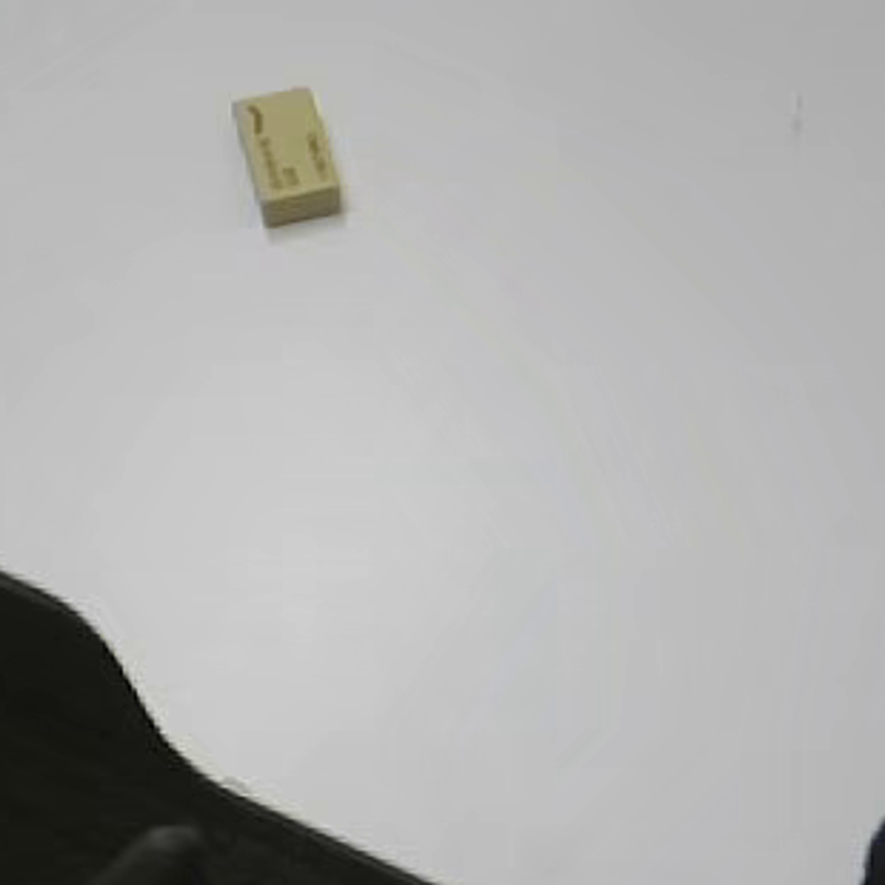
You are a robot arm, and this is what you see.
Operator: Find the true width of the small yellow eraser near (289, 152). Measure in centimeters. No need to be exact. Don't use digits.
Robot: two centimetres
Operator: Could you tell me how long the small yellow eraser near (289, 152) is in the real world? Measure in centimeters. No need to be exact. Don't use digits.
Robot: three centimetres
